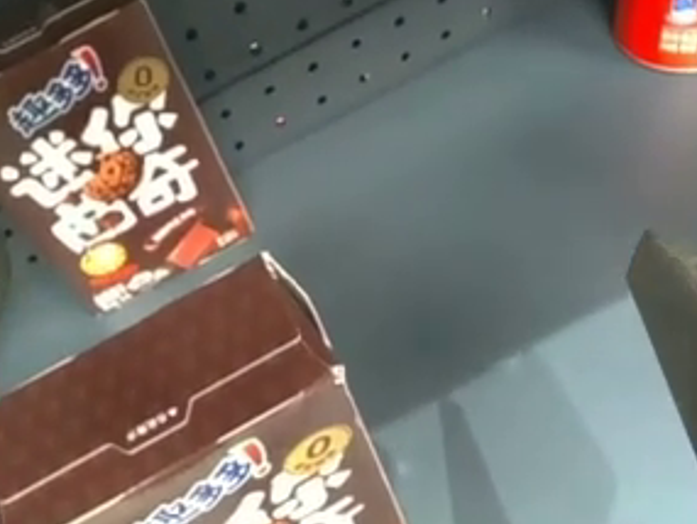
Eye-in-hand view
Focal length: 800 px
the point at (8,427) depth ... 18.5cm
the point at (81,373) depth ... 19.1cm
the point at (558,363) depth ... 34.2cm
the point at (184,508) depth ... 19.2cm
the point at (255,55) depth ... 38.7cm
the point at (483,468) depth ... 32.2cm
